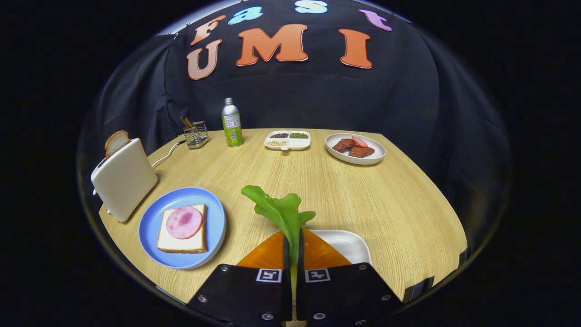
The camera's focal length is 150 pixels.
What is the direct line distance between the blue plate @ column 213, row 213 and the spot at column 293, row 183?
Estimated: 7.3 inches.
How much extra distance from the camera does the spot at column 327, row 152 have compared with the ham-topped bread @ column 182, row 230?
by 12.1 inches
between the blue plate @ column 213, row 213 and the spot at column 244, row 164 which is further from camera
The spot at column 244, row 164, I'd say.
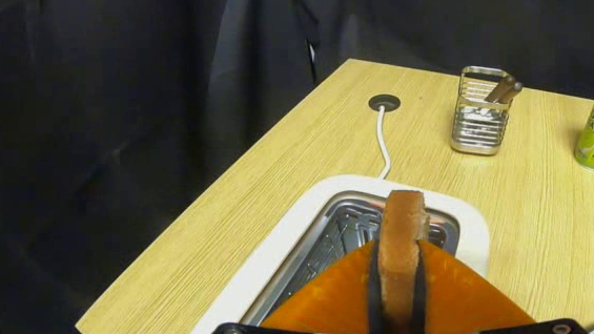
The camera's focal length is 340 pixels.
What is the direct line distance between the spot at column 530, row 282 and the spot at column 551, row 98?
Estimated: 16.8 inches.
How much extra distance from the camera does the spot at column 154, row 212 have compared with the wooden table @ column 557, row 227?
by 17.7 inches
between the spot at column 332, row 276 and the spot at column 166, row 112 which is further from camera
The spot at column 166, row 112, I'd say.
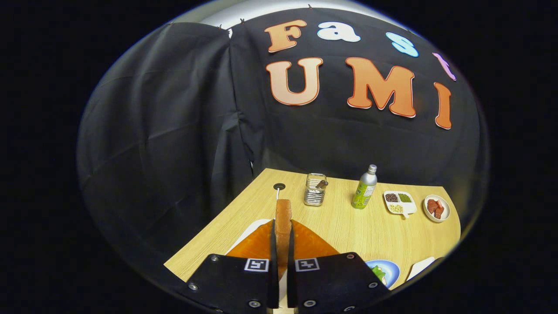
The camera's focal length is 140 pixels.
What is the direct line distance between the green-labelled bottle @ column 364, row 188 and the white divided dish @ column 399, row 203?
Estimated: 9.3 inches.
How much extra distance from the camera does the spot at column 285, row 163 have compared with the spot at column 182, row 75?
by 19.8 inches
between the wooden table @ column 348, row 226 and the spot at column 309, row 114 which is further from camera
The spot at column 309, row 114, I'd say.
